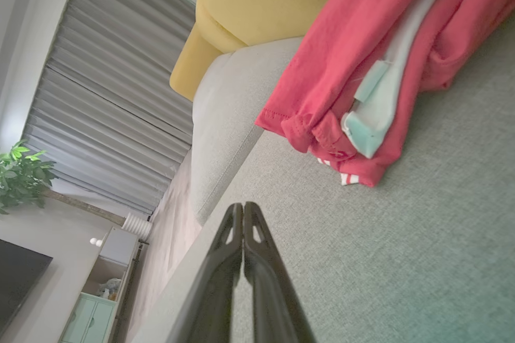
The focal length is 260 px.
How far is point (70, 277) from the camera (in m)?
2.607
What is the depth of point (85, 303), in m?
2.130
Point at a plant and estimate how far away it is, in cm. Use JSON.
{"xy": [20, 175], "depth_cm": 275.2}
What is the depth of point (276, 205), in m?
0.252
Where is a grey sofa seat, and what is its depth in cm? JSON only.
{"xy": [428, 257], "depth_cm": 12.5}
